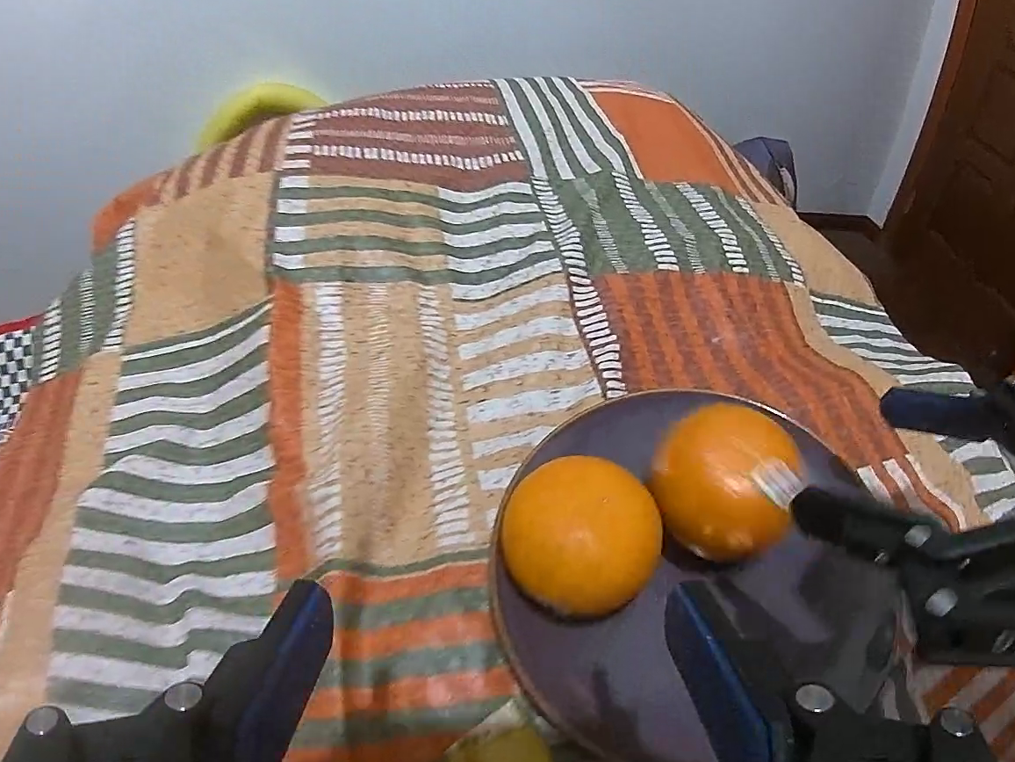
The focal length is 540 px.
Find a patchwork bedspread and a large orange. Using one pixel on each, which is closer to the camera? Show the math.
Patchwork bedspread: at (306, 357), depth ≈ 29.0 cm
Large orange: at (579, 528), depth ≈ 19.1 cm
Compare the depths: 19.1 < 29.0
Answer: large orange
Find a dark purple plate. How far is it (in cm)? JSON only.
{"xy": [604, 678], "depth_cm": 19.5}
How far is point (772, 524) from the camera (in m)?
0.193
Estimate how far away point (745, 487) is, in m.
0.194
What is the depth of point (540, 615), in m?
0.211
